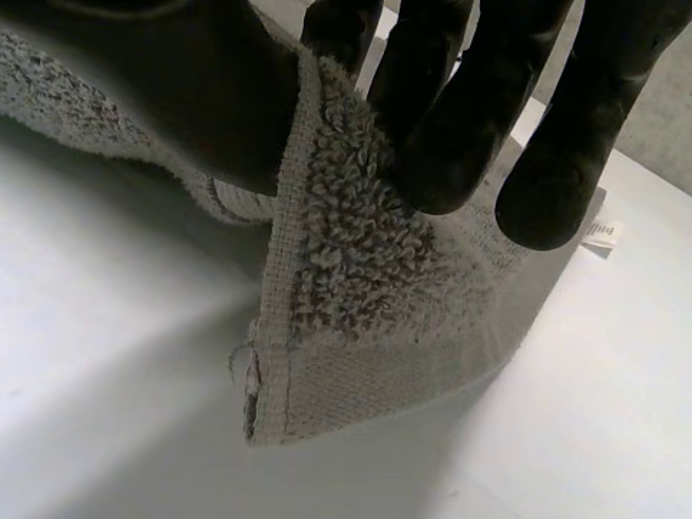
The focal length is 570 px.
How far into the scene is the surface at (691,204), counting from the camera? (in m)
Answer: 0.560 m.
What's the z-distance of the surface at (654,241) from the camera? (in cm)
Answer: 42.2 cm.
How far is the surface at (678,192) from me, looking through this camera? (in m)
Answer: 0.576 m.
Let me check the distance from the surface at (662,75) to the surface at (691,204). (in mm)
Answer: 136 mm.
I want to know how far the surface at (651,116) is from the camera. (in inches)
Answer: 23.0 in.
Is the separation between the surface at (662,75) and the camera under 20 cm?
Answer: No.
